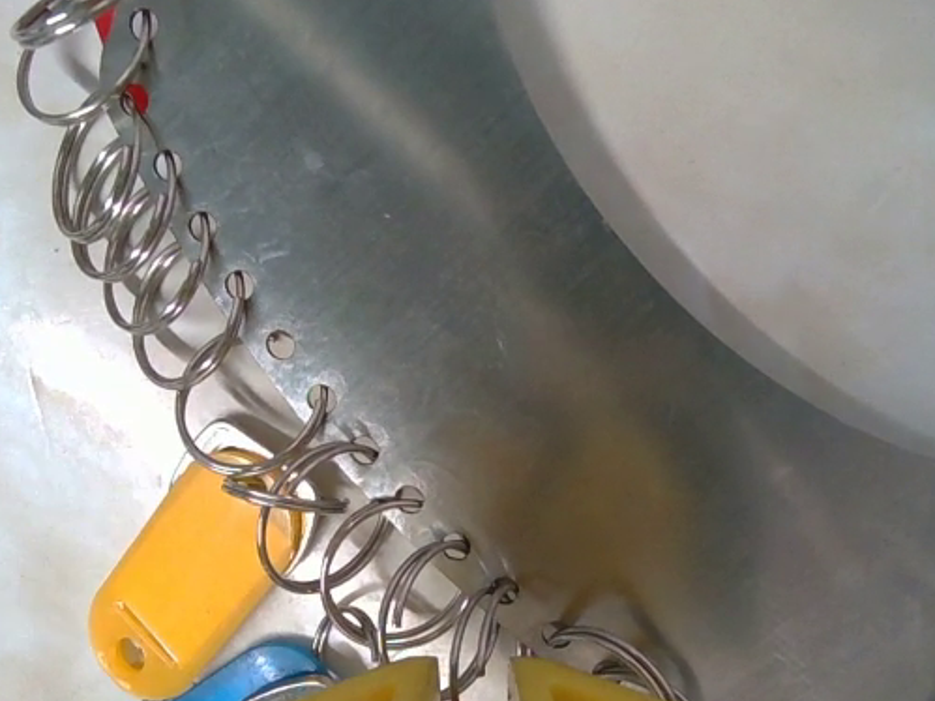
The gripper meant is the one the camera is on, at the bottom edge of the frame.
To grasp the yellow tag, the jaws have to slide left.
